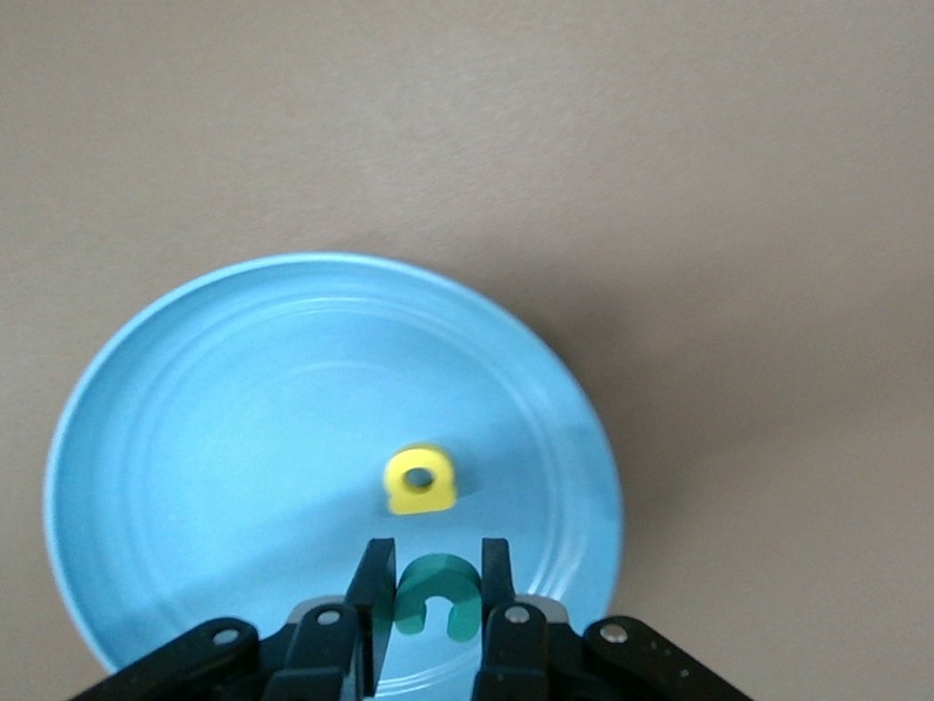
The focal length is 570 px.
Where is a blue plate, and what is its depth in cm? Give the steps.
Position in the image: (228, 434)
Endpoints: (49, 476), (599, 426)
Size in the image = sqrt((599 - 49)^2 + (476 - 426)^2) = 552 px
Real size: about 18.5 cm
Distance from the camera = focal length * real size / size in the image = 570 * 18.5 / 552 = 19.1 cm
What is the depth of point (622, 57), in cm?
19.1
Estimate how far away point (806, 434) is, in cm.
21.7
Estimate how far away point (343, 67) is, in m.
0.19
